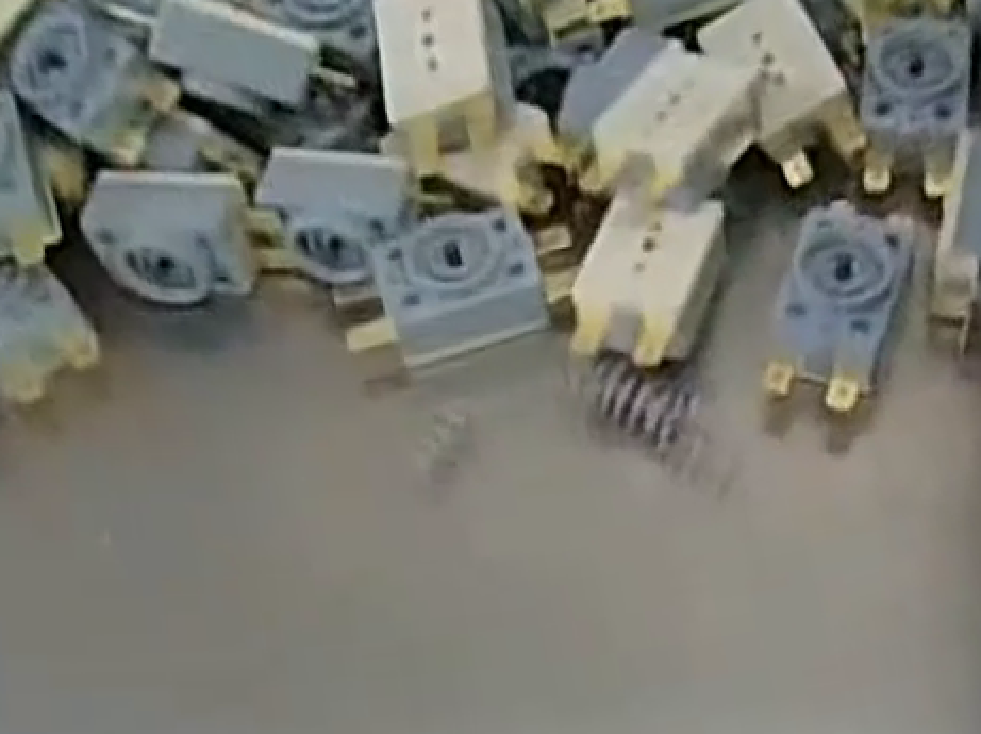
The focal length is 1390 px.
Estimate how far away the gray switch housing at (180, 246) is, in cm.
34.7
